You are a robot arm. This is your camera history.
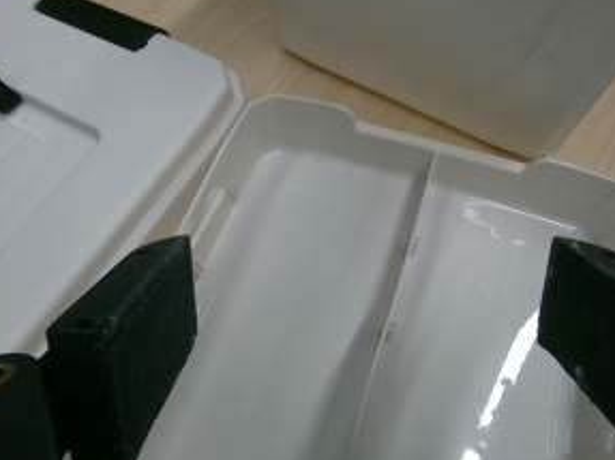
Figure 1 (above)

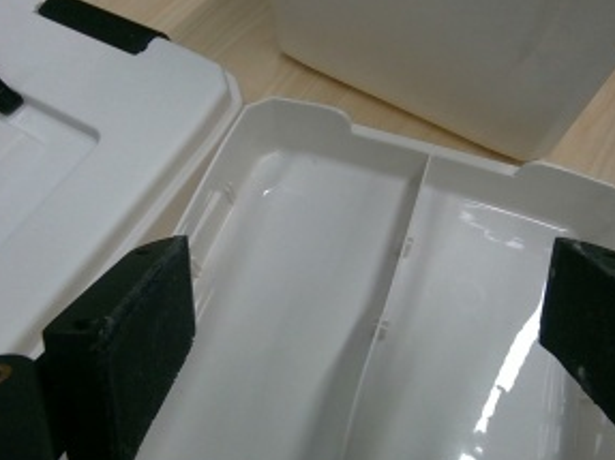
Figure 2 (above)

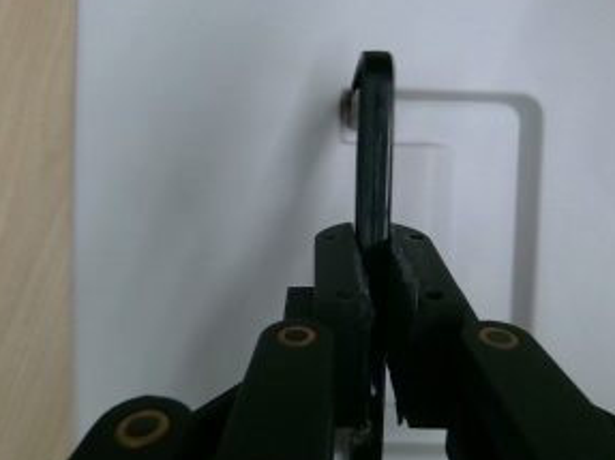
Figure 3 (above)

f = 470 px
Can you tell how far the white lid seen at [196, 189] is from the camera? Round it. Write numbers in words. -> Seven inches
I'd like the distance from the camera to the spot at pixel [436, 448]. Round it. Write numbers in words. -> Six inches
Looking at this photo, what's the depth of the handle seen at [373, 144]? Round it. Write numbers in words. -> Four inches
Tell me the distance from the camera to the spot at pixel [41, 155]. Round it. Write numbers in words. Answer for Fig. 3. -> Seven inches
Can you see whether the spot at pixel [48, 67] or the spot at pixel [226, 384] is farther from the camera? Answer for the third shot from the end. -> The spot at pixel [48, 67]
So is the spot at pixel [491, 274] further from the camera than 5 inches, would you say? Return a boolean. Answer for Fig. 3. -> True
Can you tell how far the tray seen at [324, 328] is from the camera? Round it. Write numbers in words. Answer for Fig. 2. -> Seven inches
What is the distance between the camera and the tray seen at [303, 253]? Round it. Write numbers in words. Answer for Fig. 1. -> Eight inches
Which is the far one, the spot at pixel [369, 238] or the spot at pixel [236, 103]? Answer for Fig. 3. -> The spot at pixel [236, 103]
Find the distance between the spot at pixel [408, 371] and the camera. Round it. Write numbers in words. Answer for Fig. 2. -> Seven inches
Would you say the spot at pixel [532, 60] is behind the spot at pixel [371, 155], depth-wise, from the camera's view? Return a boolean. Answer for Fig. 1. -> False
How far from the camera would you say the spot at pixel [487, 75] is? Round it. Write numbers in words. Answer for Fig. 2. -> Seven inches
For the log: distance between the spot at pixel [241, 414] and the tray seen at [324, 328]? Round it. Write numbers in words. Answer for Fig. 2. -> Two inches
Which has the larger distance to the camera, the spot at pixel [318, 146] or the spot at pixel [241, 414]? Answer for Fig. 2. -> The spot at pixel [318, 146]
